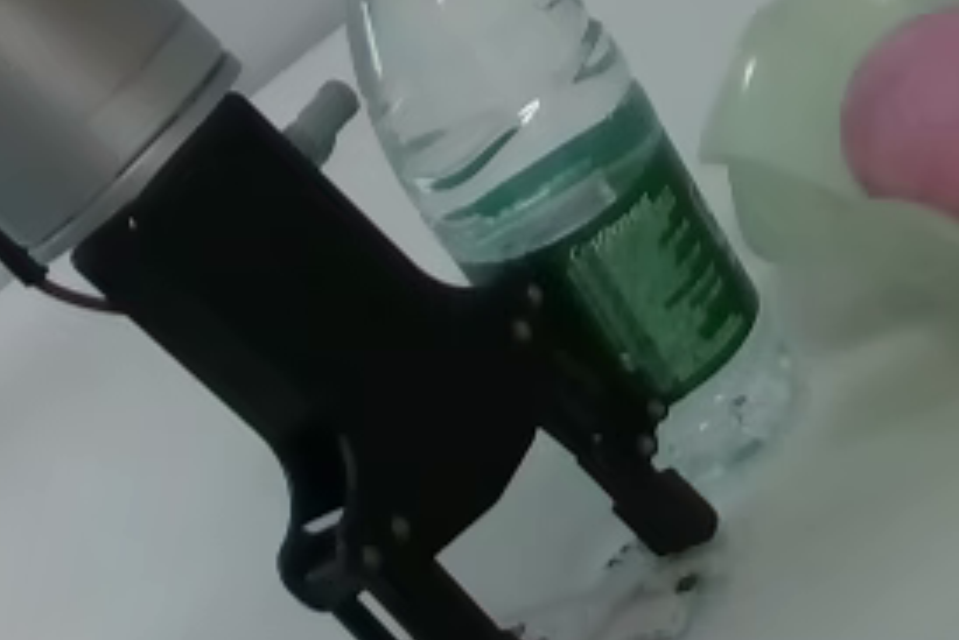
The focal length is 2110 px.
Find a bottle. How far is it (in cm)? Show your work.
Pixel: (516, 124)
Endpoints: (425, 218), (632, 81)
Size in the image = sqrt((632 - 425)**2 + (218 - 81)**2) = 248 px
Real size ~ 5.7 cm
Depth = focal length * real size / size in the image = 2110 * 5.7 / 248 = 48.5 cm
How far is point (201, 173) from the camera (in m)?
0.394
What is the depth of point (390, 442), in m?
0.422
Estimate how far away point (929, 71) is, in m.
0.506
